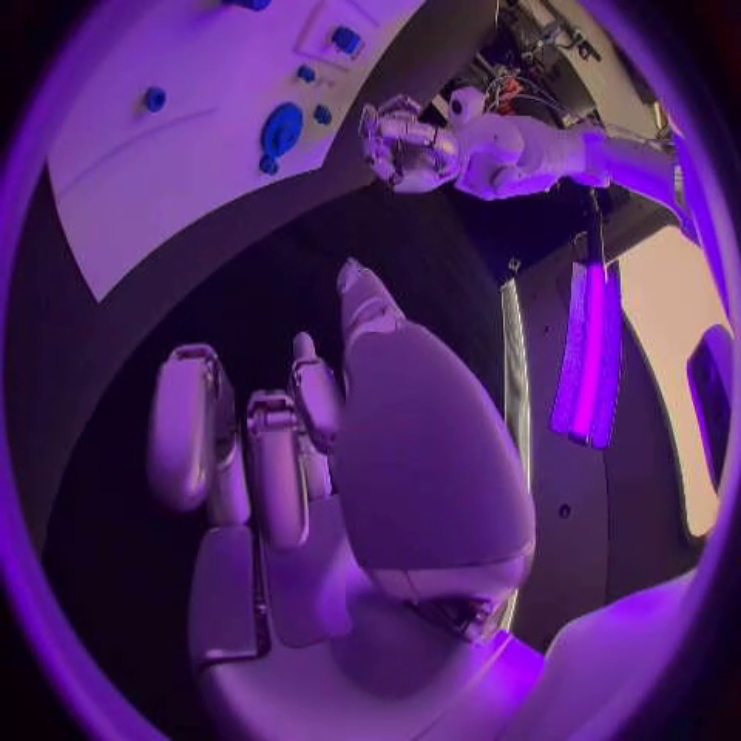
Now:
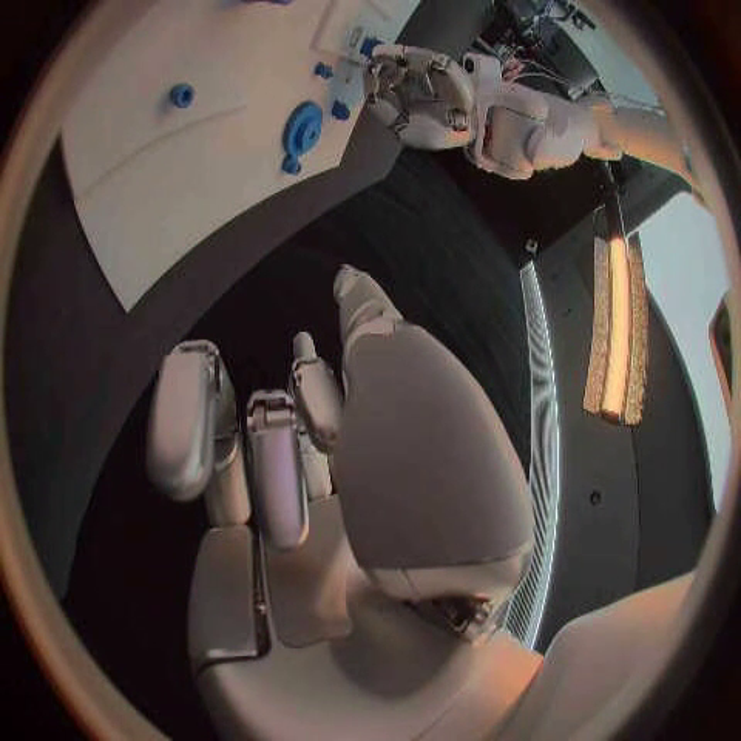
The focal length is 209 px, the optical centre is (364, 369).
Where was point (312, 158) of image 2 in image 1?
[291, 159]
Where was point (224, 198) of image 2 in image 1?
[199, 194]
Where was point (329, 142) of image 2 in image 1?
[309, 145]
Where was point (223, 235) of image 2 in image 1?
[196, 230]
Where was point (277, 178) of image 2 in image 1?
[253, 176]
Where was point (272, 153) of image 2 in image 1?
[249, 152]
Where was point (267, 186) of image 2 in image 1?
[243, 184]
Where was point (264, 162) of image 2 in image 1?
[241, 161]
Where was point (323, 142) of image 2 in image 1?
[303, 144]
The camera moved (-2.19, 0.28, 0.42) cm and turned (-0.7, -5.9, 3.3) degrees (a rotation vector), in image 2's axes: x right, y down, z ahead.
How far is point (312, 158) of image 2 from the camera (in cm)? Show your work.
In image 1: (291, 159)
Lens distortion: too large to triangulate
Depth ≈ 25.2 cm
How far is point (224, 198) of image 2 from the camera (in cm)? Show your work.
In image 1: (199, 194)
Lens distortion: too large to triangulate
Depth ≈ 16.6 cm
